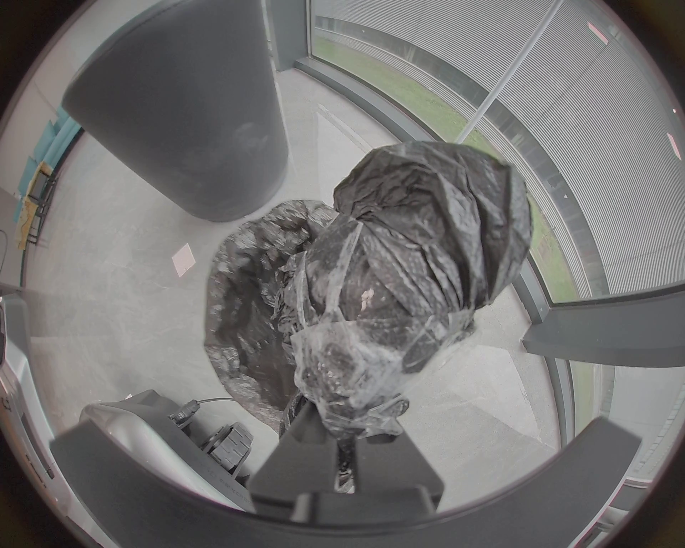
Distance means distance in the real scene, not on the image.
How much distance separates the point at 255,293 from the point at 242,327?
40mm

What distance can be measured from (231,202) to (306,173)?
217 mm

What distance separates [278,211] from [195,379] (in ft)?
1.573

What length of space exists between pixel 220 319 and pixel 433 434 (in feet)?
1.851

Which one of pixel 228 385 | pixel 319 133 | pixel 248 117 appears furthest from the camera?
pixel 319 133

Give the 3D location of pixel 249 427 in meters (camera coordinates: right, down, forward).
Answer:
(-0.228, 0.373, 0.345)

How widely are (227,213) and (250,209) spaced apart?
5.6 centimetres

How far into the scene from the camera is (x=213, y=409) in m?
0.345

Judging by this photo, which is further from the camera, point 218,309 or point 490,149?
point 490,149

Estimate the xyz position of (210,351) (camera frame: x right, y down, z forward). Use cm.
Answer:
(-12.1, 6.9, 14.1)

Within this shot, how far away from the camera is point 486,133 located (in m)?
0.324

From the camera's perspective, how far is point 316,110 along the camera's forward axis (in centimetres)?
49.9

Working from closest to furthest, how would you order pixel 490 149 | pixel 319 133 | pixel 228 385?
pixel 228 385
pixel 490 149
pixel 319 133

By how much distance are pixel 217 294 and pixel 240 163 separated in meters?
0.238

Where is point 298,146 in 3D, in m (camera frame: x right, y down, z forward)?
(-0.128, -0.376, 0.467)

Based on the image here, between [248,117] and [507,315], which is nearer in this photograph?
[248,117]

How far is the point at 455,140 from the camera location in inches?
16.26

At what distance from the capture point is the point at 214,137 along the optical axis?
0.623ft

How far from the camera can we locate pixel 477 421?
37.7cm

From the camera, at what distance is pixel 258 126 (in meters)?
0.232

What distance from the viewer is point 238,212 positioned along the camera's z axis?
38.0 cm

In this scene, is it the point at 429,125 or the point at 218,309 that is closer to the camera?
the point at 218,309

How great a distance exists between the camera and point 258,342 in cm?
20.4
